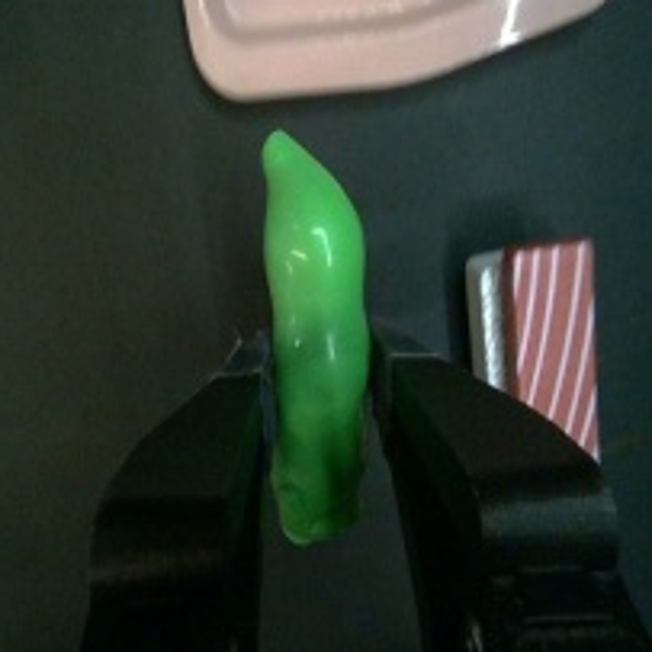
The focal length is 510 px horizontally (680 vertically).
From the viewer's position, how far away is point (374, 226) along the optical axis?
0.18 metres

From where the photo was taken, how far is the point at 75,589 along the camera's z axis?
0.20 metres

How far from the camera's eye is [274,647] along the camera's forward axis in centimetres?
20.7

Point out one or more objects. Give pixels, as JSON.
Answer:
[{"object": "pea", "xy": [313, 332]}, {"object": "small red-and-white striped block", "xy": [550, 338]}]

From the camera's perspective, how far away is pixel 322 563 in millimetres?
202

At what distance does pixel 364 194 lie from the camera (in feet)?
0.58

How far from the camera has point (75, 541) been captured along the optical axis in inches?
7.70
